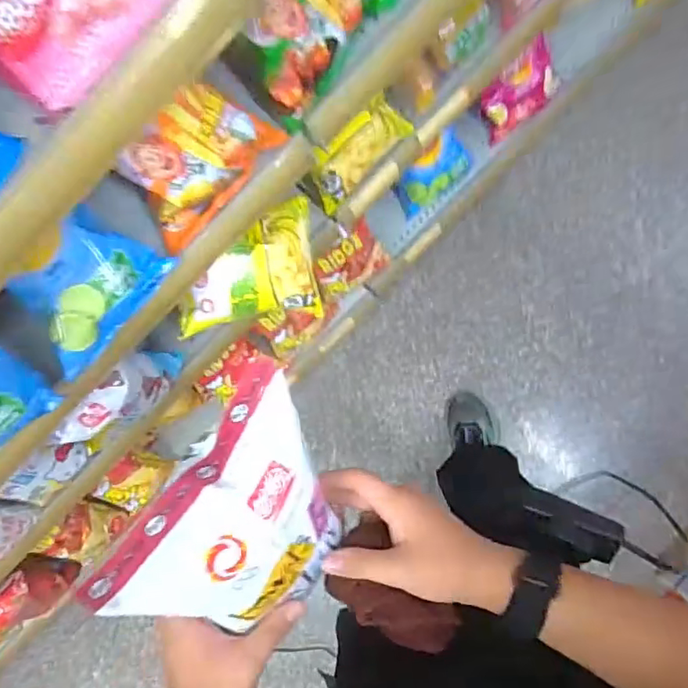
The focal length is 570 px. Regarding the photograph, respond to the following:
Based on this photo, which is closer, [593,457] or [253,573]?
[253,573]

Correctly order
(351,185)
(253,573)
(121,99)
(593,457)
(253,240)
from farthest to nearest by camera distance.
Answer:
(593,457) → (351,185) → (253,240) → (121,99) → (253,573)

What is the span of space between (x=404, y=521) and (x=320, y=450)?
0.930 meters

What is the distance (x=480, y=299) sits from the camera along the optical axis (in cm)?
132.8

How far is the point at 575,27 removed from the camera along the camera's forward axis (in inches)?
46.53

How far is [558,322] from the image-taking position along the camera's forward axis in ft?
4.293

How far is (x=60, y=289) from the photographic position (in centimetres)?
53.6

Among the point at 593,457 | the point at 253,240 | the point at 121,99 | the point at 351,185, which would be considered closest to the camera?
the point at 121,99

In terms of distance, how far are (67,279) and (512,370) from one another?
1.008 metres

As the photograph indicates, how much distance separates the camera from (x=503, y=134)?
46.46 inches

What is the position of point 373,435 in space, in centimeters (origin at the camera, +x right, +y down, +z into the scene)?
(6.7, 21.7, 132.6)

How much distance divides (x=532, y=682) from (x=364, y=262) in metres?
0.769

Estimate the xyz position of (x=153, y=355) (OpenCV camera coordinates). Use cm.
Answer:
(-28.7, 2.0, 84.8)

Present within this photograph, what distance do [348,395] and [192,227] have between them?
783 mm

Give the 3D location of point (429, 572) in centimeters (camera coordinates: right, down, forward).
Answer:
(5.9, 15.9, 38.8)

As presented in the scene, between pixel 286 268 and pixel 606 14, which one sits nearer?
pixel 286 268

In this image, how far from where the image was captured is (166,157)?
523mm

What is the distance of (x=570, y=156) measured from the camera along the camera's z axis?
1.301 meters

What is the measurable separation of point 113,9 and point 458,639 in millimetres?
600

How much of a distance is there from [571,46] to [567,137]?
168mm

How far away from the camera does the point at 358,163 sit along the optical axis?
82.5cm

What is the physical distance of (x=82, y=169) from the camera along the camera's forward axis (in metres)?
0.377
